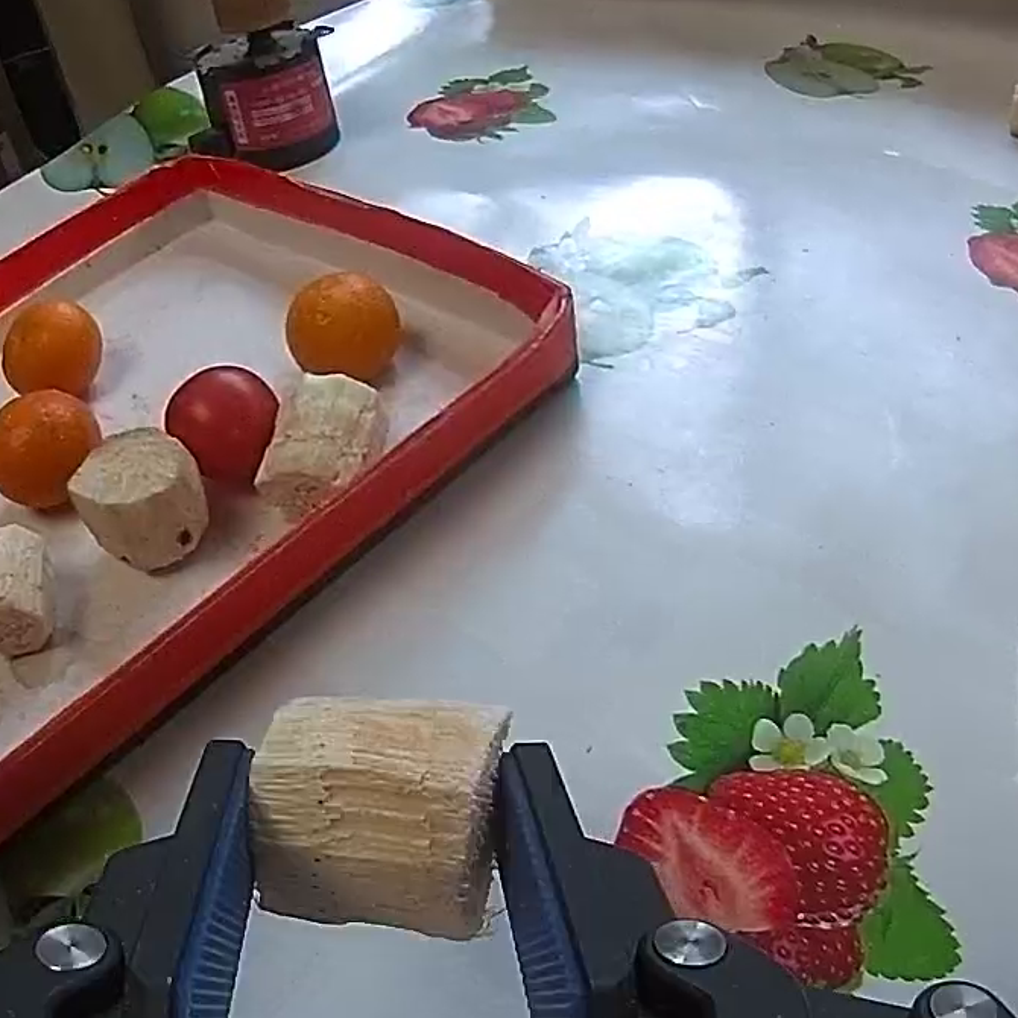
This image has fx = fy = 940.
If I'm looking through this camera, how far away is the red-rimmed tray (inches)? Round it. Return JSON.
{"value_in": 14}

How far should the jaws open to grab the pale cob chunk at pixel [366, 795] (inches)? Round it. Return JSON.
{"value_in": 1}

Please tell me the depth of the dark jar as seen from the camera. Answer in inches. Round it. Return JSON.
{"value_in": 15}

